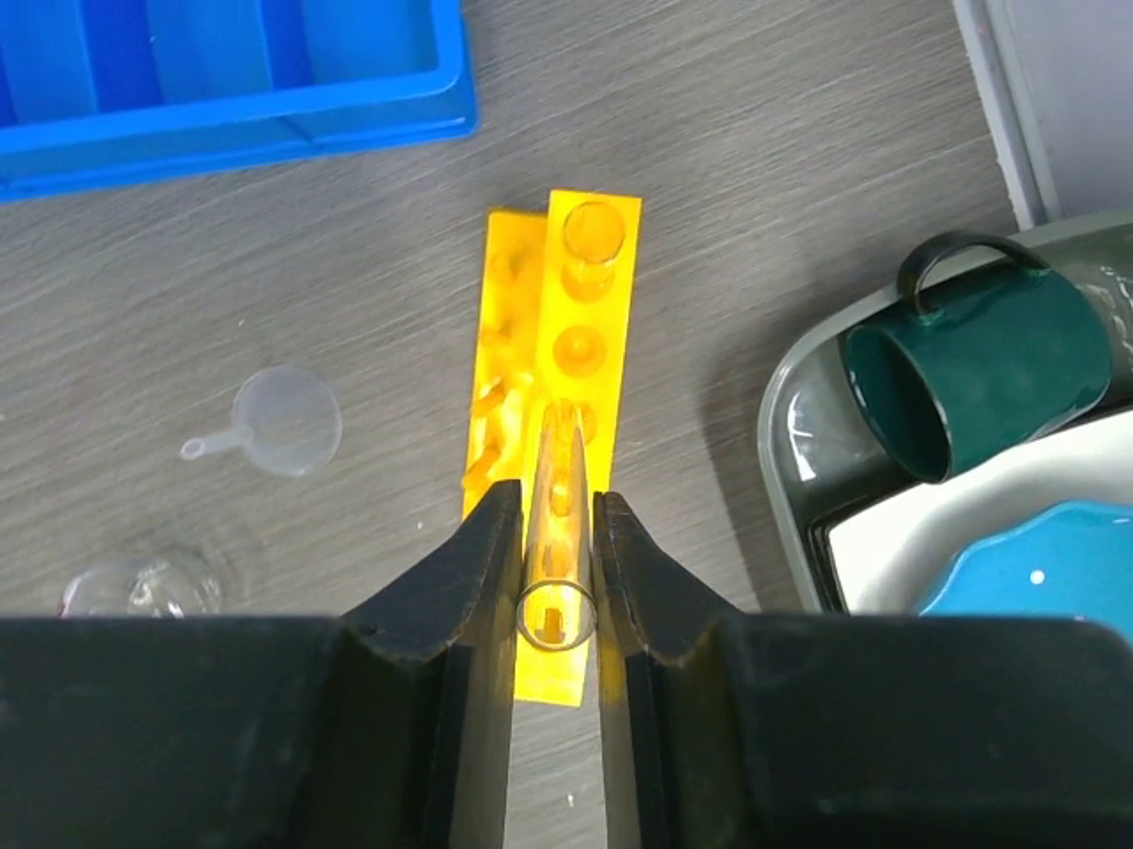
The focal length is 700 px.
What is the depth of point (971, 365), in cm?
30.2
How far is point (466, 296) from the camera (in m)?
0.39
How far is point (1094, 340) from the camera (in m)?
0.30
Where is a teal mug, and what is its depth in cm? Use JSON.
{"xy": [985, 361], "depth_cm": 30.2}
